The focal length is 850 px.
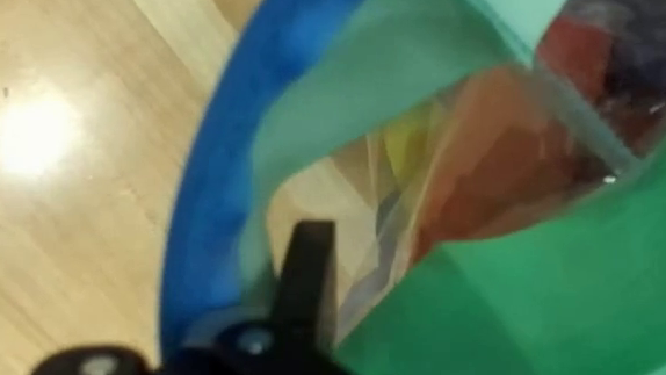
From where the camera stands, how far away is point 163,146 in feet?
1.241

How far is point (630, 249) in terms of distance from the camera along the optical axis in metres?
0.163

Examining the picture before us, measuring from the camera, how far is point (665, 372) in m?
0.154

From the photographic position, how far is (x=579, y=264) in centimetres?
16.2

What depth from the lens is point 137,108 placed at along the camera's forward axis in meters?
0.372

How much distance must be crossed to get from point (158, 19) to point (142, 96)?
35 mm

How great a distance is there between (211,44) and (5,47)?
0.275ft

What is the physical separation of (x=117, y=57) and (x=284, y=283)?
25.3 centimetres

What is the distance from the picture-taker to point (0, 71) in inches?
14.46

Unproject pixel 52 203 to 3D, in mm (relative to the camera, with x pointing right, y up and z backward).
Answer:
(-122, -7, -389)

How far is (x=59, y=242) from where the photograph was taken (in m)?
0.395

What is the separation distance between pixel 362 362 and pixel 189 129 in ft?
0.744

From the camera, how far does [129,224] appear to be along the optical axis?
0.392 metres

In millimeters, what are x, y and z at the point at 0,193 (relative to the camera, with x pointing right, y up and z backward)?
(-144, -2, -388)

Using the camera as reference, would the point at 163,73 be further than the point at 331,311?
Yes
